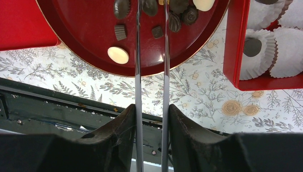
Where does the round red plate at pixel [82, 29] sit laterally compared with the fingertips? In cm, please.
That's 12.6 cm left.
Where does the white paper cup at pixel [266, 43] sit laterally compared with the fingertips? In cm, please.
That's 18.2 cm right.
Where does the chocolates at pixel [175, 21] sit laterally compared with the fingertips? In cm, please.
That's 3.6 cm right.
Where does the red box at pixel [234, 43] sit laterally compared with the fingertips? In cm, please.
That's 12.3 cm right.
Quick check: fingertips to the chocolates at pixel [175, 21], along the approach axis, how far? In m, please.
0.154 m forward.
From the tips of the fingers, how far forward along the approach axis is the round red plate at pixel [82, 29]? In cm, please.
Approximately 17.8 cm.
